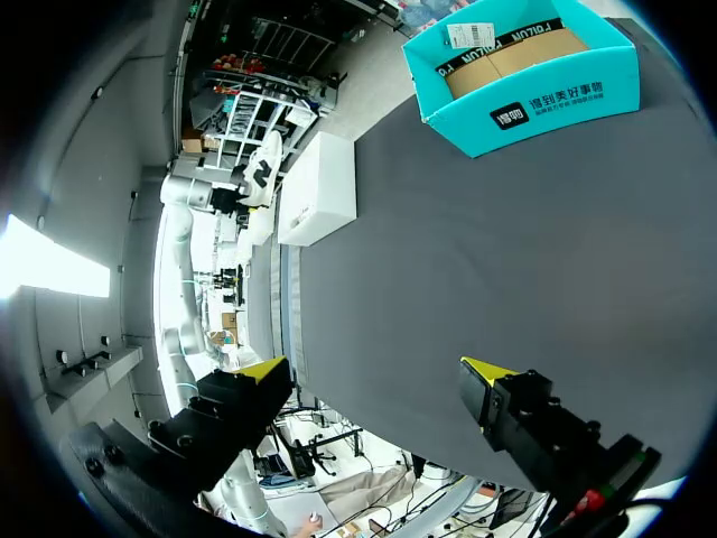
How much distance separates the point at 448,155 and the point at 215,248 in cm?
403.9

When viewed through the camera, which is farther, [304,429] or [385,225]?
[304,429]

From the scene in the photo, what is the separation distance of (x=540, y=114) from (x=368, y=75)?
2950mm

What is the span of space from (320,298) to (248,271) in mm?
1938

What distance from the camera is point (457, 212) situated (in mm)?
439

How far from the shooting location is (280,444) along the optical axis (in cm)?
159.1

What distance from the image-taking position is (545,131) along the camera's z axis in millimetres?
274

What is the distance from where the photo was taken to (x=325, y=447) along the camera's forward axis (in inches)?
99.83

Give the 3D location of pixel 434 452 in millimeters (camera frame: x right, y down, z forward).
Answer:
(141, 422, 435)

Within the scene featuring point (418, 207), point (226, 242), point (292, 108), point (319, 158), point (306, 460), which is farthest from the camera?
point (226, 242)

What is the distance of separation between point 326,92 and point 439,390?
147.42 inches

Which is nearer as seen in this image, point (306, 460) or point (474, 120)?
point (474, 120)

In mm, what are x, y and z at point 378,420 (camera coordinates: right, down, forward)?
(8, 424, 596)

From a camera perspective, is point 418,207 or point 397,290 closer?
point 418,207

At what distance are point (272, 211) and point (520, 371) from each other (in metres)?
1.70

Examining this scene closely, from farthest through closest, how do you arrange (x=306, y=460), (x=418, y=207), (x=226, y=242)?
(x=226, y=242)
(x=306, y=460)
(x=418, y=207)

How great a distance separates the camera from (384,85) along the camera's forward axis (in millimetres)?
1876

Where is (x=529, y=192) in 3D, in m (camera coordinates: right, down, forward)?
(0.262, -0.143, 0.321)

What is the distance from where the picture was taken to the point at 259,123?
10.627 ft

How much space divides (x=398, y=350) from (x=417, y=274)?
193mm

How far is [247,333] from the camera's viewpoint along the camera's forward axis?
3795mm

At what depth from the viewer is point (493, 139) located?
33.2 cm

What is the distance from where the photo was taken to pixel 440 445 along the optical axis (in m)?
0.42
